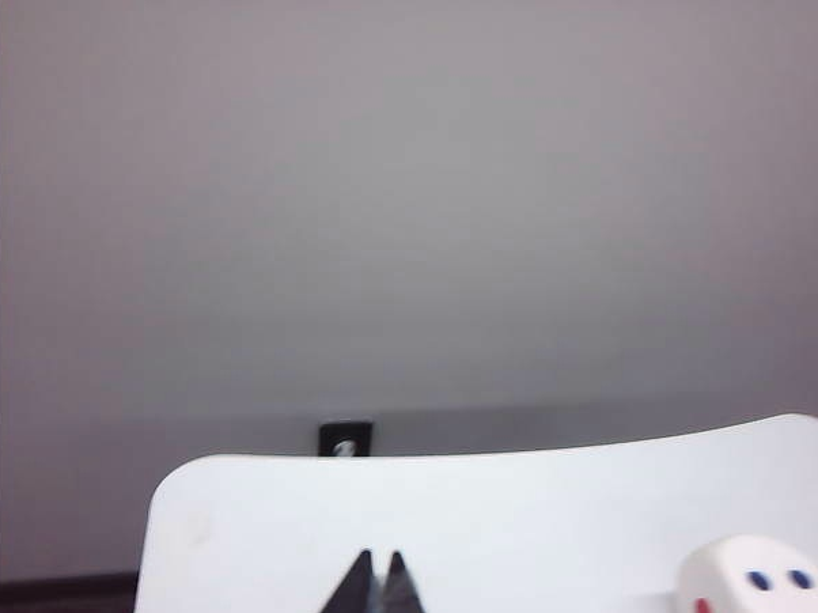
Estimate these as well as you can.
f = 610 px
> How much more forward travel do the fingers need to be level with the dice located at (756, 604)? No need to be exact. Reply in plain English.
Along the gripper's pointing direction, the dice located at (756, 604) lies ahead of the fingertips by 20 centimetres.
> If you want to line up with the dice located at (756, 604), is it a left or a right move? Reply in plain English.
The dice located at (756, 604) is positioned to the gripper's right.
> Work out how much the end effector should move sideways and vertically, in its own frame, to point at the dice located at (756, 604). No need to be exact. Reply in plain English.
To line the gripper up with the dice located at (756, 604) in its own frame, it should move 21 centimetres right and 27 centimetres down.
